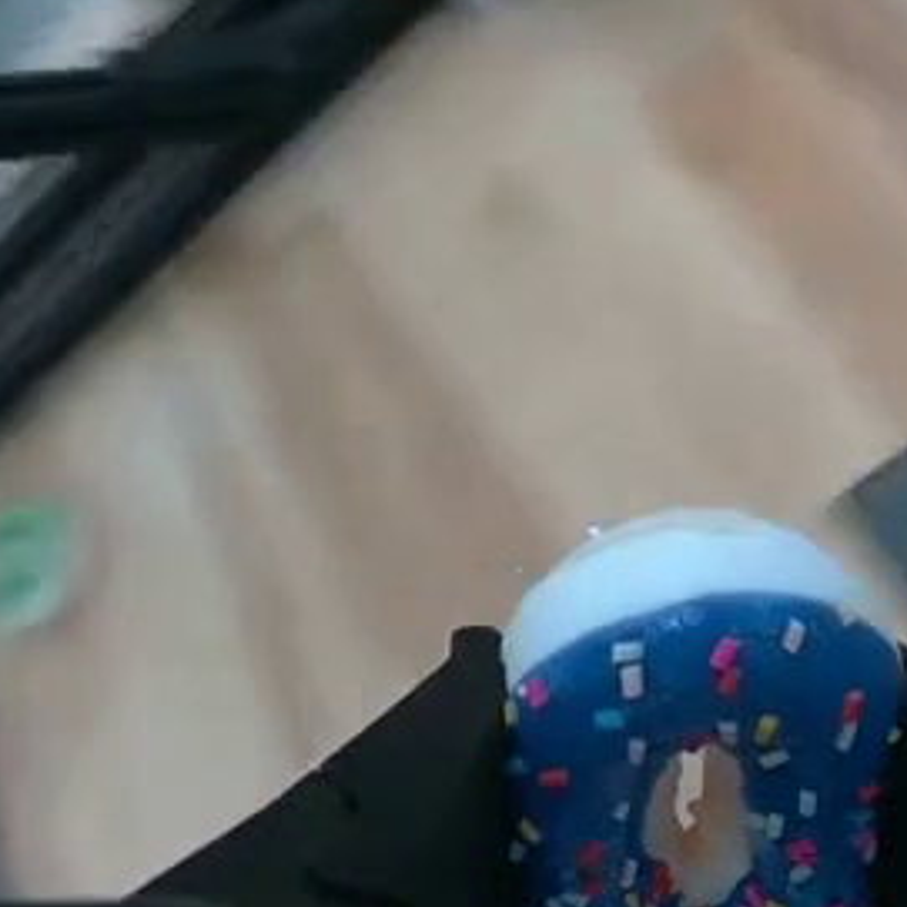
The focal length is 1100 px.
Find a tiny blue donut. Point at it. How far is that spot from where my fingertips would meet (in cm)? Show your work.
Where the fingertips would meet: pixel (687, 673), depth ≈ 10.9 cm
Tiny blue donut: pixel (697, 647), depth ≈ 8.5 cm
Forward = object depth − fingertip depth = 8.5 − 10.9 = -2.4 cm
Right of the fingertips ≈ -0.2 cm
Down from the fingertips ≈ -0.6 cm
Distance = √(forward² + right² + down²) = √((-2.4)² + (-0.2)² + (-0.6)²) = 2.5 cm
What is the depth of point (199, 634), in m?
0.349
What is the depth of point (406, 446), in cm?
32.9
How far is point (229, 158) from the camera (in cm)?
39.5
